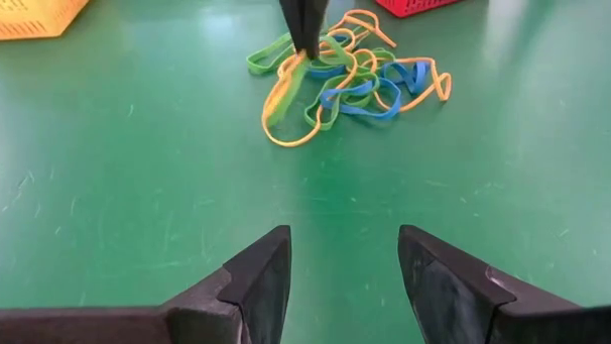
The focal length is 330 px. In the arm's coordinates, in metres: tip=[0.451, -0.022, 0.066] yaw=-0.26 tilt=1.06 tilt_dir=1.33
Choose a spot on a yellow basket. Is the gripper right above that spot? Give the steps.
Yellow basket: at (23, 19)
Where the gripper would land: (341, 312)
Gap right in the image ≈ -0.300 m
Gap up in the image ≈ 0.277 m
Image right, in the arm's axes = (cos(yaw), sin(yaw)) = (cos(-0.26), sin(-0.26)) = (0.966, -0.257)
Image up, in the arm's axes = (-sin(yaw), cos(yaw)) = (0.257, 0.966)
Move = gap right × image right + gap up × image up = -0.300 × (0.966, -0.257) + 0.277 × (0.257, 0.966) = (-0.219, 0.345) m
New position = tip + move = (0.451, -0.022) + (-0.219, 0.345) = (0.232, 0.323) m
Distance to move = √((-0.219)² + 0.345²) = 0.409 m
Lined up (within 0.02 m)? 0.409 ≥ 0.02, so no
